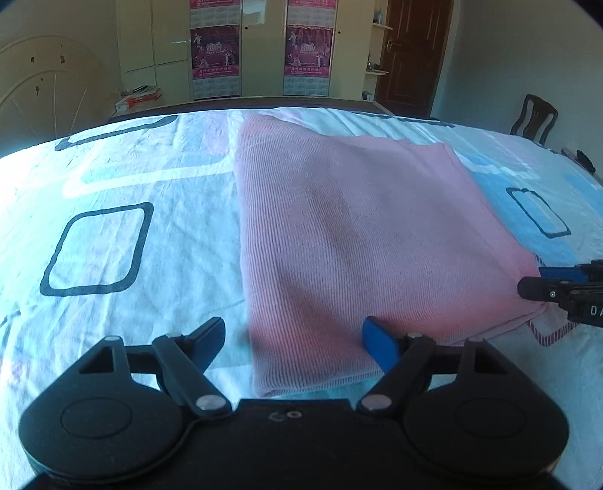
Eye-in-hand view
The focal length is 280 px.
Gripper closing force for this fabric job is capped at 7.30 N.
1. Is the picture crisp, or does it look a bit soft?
A bit soft and hazy
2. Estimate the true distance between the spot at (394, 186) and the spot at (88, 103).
72.6 inches
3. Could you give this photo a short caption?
Robot gripper reaching for folded fabric on a bed
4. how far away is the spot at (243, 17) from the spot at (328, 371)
94.1 inches
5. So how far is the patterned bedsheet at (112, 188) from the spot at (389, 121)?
17.3 inches
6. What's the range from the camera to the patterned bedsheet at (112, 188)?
10.3 inches
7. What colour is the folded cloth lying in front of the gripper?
Pink
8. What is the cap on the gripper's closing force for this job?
7.30 N
